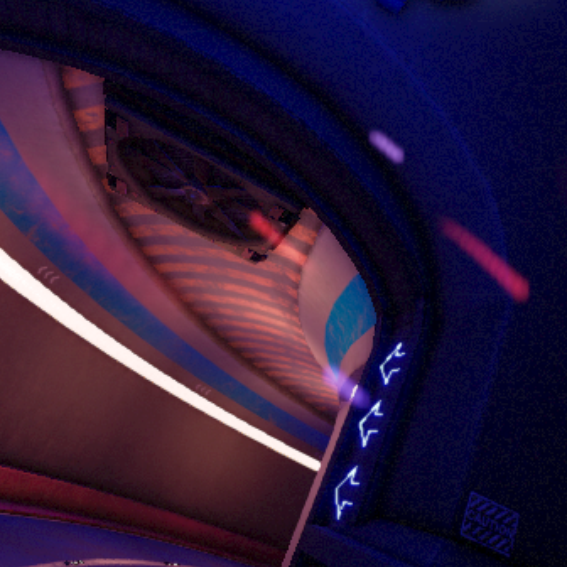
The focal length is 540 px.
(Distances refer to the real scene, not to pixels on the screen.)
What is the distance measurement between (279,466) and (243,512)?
4242 millimetres

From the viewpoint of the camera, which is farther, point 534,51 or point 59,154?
point 59,154

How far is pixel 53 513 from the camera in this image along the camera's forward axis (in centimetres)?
2872

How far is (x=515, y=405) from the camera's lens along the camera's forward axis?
323 inches

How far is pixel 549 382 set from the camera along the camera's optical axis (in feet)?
27.8

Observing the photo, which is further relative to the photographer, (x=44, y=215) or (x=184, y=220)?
(x=44, y=215)

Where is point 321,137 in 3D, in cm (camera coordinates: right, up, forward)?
(88, 318, 1152)

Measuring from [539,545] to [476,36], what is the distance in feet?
30.0

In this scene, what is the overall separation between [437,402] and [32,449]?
2490 cm

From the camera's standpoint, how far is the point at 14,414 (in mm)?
27154

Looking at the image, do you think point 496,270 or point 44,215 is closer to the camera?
point 496,270

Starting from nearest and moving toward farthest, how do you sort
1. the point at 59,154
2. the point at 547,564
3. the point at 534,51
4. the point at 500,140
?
1. the point at 547,564
2. the point at 500,140
3. the point at 534,51
4. the point at 59,154

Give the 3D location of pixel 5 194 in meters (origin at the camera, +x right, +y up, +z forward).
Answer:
(-9.15, 3.09, 19.90)

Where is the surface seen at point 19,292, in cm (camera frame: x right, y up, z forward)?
(-1070, -27, 2469)

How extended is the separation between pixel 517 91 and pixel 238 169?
719 cm

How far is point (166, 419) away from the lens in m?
37.1

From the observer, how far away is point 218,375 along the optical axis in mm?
38477

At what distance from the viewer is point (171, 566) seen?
92.6 feet

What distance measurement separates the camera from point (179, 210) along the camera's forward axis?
62.5 ft

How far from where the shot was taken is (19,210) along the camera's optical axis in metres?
20.9

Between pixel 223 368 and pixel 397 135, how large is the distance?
29.1 m

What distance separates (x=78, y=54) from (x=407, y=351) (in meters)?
9.94

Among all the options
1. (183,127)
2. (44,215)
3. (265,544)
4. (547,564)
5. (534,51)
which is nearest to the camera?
(547,564)
